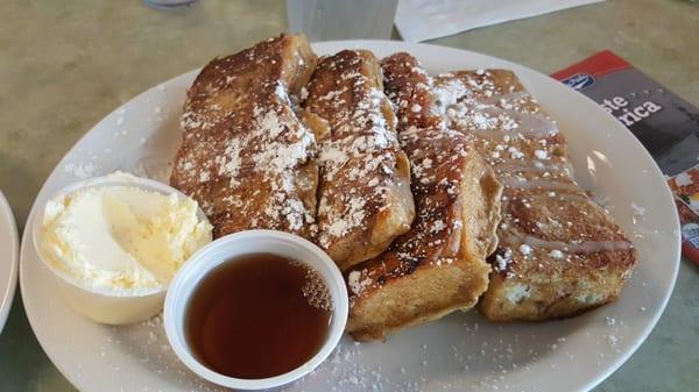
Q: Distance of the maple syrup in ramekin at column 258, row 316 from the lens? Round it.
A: 39 cm.
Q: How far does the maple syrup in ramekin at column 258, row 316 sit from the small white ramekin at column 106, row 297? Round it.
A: 6 cm.
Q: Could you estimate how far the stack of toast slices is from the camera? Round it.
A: 40 cm.
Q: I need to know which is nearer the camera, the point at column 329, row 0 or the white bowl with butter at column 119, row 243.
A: The white bowl with butter at column 119, row 243.
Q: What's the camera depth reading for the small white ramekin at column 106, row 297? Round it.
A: 38 cm.
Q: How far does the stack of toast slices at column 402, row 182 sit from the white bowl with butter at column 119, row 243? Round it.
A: 12 cm.
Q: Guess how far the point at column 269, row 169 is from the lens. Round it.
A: 42 cm.
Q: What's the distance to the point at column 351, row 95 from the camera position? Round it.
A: 44 cm.
